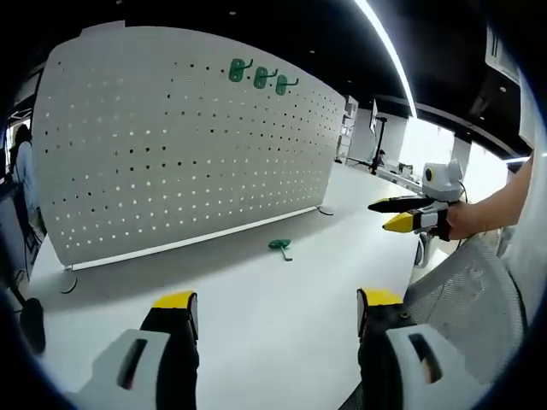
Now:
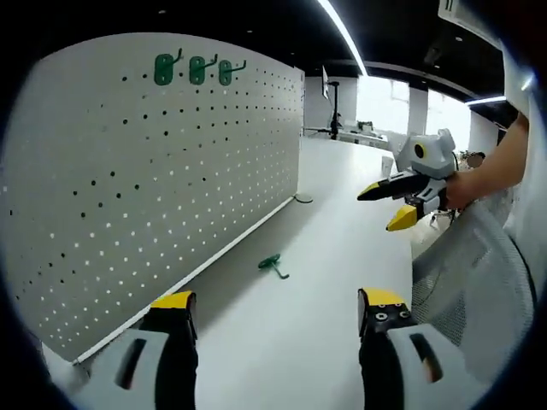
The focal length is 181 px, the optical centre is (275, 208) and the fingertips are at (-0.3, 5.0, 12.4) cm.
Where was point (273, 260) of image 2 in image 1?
[283, 245]
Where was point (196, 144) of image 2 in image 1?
[246, 134]
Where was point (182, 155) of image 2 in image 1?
[234, 138]
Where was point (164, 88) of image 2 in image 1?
[234, 84]
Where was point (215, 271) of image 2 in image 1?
[227, 240]
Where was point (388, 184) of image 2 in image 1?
[397, 200]
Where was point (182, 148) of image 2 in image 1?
[235, 133]
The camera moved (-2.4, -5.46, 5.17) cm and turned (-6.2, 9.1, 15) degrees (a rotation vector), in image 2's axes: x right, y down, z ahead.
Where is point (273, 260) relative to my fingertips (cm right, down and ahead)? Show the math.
Same point in image 1: (283, 245)
Lens distortion: small
With the camera's turn undone = (283, 245) rotated by (6.2, -9.1, -15) degrees = (261, 226)
Shift in y = 226 - 260 = -34 px
Pixels from centre = 226 - 208 = 18 px
Depth = (focal length * move down - pixels from centre * move ahead) / shift = (181 * (-5.46) - 18 * 5.17) / (-34) = (-988.26 - 93.06) / (-34) = -1081.32 / (-34) = 31.8 cm
Right of the camera ≈ -0.4 cm
Down from the camera ≈ 9.4 cm
From the fingertips = (right, down, depth) - fingertips = (-0.4, 9.4, 31.8) - (-0.3, 5.0, 12.4) = (-0.1, 4.4, 19.4) cm
Is that point where the fingertips would close? no
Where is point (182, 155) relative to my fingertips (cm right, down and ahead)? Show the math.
Same point in image 1: (234, 138)
Lens distortion: large, but it has little effect on this depth
With the camera's turn undone = (234, 138) rotated by (6.2, -9.1, -15) degrees = (178, 128)
Shift in y = 128 - 155 = -27 px
Pixels from centre = 128 - 208 = -80 px
Depth = (focal length * move down - pixels from centre * move ahead) / shift = (181 * (-5.46) - (-80) * 5.17) / (-27) = (-988.26 - (-413.6)) / (-27) = -574.66 / (-27) = 21.3 cm
Right of the camera ≈ -12.6 cm
Down from the camera ≈ -7.3 cm
From the fingertips = (right, down, depth) - fingertips = (-12.6, -7.3, 21.3) - (-0.3, 5.0, 12.4) = (-12.3, -12.3, 8.9) cm
Is that point where the fingertips would close? no
